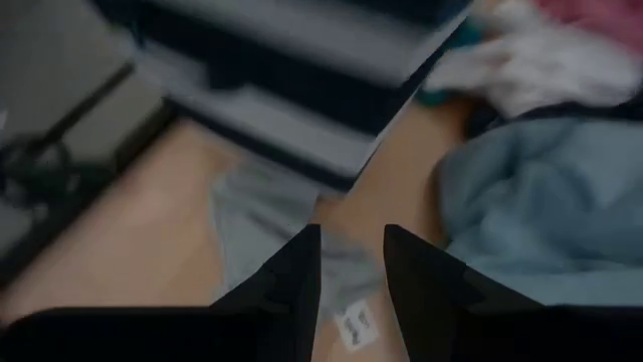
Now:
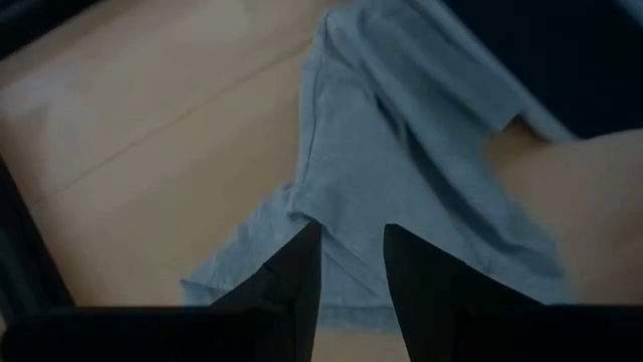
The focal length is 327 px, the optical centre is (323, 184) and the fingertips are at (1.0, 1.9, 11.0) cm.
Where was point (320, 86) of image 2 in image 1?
[219, 218]
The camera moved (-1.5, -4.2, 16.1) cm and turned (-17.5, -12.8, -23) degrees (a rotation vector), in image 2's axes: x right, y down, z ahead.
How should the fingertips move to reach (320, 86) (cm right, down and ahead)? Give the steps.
Same point in image 1: (219, 218)
Lens distortion: small, but the shift is too small to rely on once the turn is undone
Estimated depth: about 17.6 cm
Right of the camera = (x - centre x) * depth / focal length = (320 - 323) * 17.6 / 327 = -0.2 cm
Down from the camera = (y - centre y) * depth / focal length = (86 - 184) * 17.6 / 327 = -5.3 cm
Offset = (right, down, depth) - fingertips = (-0.2, -5.3, 17.6) - (1.0, 1.9, 11.0) = (-1.2, -7.2, 6.6) cm
Would closing now pinch that exact spot? no
